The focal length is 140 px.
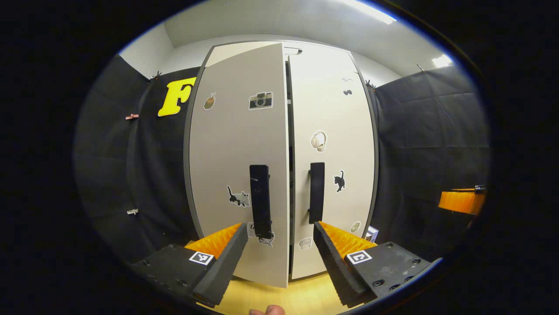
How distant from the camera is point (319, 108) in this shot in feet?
0.873

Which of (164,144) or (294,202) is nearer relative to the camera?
(294,202)

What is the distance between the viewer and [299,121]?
257 millimetres

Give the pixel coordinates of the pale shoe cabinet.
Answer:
[245, 57]

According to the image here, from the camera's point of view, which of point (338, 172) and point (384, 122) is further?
point (384, 122)

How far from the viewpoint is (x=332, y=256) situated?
7.5 cm

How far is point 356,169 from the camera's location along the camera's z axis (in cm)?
28.5

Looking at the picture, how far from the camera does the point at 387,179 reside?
0.781 m

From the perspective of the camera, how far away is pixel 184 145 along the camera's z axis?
0.309 metres

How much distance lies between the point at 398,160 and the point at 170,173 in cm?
149.0

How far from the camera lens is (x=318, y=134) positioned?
0.868ft

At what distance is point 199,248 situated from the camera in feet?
0.259

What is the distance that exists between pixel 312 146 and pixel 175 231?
1026mm

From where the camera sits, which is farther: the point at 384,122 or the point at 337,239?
the point at 384,122

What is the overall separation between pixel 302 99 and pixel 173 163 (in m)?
0.799

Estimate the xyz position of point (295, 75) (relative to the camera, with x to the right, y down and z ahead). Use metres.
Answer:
(0.038, -0.211, 0.259)

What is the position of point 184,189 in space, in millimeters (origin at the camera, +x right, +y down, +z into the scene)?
(-559, 203, 672)

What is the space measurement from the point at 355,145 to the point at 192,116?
1.374 ft
